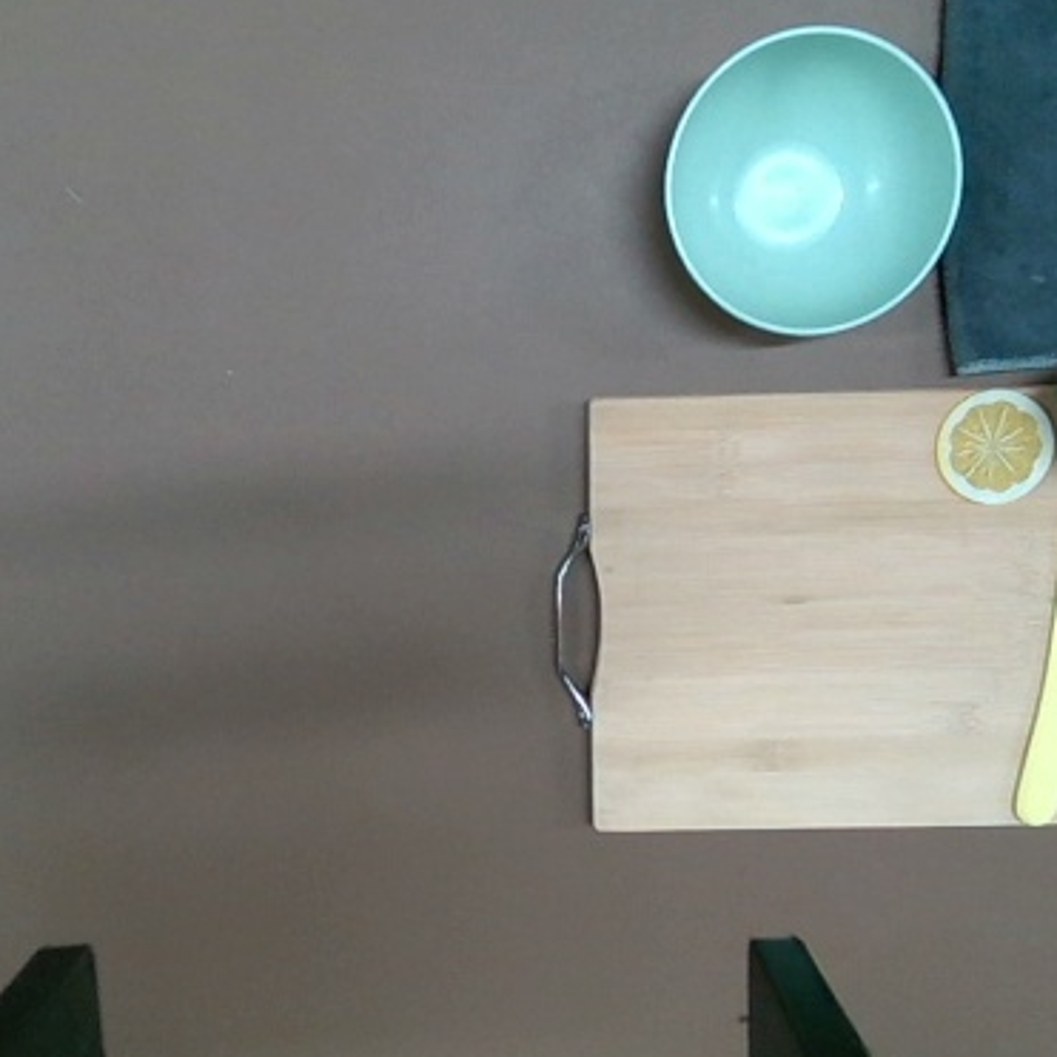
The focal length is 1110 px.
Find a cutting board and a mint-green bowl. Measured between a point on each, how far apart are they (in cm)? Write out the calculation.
Cutting board: at (824, 631), depth: about 58.1 cm
Mint-green bowl: at (813, 180), depth: about 53.4 cm
Offset in the image plane: about 22.3 cm
Depth offset = 58.1 - 53.4 = 4.7 cm
Straight-line distance = sqrt(offset in the image plane^2 + depth offset^2) = sqrt(22.3^2 + 4.7^2) = 22.8 cm
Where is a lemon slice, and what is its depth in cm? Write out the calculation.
Pixel: (995, 440)
Edge pixels: (938, 447), (1052, 447)
Size in the image = 1052 - 938 = 114 px
Real size: about 5.7 cm
Distance = focal length * real size / size in the image = 1110 * 5.7 / 114 = 55.5 cm
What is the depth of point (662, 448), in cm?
56.4
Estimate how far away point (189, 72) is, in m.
0.538
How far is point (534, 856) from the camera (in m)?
0.620
